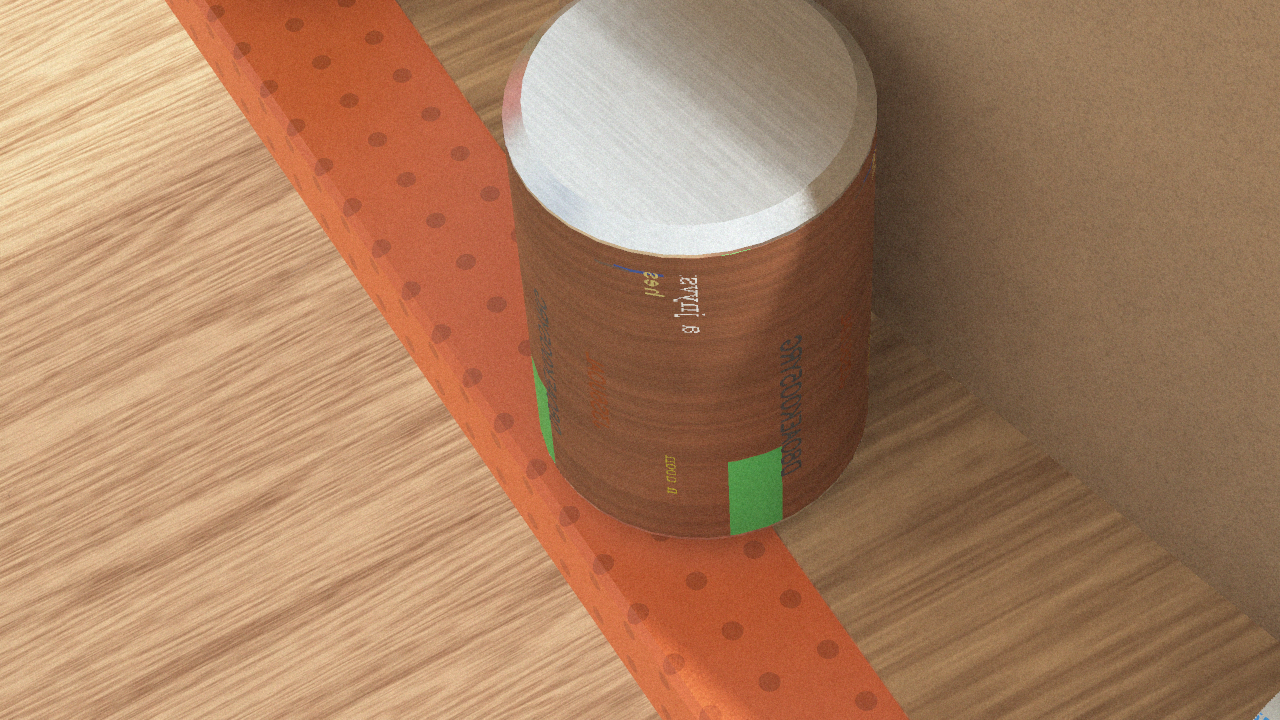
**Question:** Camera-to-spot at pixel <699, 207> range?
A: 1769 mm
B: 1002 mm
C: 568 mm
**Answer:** C

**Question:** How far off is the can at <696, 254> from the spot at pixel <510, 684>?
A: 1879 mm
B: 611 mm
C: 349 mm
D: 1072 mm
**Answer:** D

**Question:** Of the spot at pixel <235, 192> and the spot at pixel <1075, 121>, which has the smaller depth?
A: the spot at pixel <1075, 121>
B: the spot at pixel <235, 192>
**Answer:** A

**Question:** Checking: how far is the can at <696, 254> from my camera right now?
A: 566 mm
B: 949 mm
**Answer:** A

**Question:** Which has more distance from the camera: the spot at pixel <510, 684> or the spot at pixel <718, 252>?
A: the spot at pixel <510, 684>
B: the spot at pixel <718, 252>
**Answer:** A

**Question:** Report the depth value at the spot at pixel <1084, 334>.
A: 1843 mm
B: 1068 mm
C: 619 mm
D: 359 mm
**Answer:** C

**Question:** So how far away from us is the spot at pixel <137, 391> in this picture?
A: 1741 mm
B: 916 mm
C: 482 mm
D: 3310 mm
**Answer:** A

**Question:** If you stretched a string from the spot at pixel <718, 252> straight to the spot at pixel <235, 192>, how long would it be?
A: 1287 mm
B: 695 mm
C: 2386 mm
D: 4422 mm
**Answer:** A

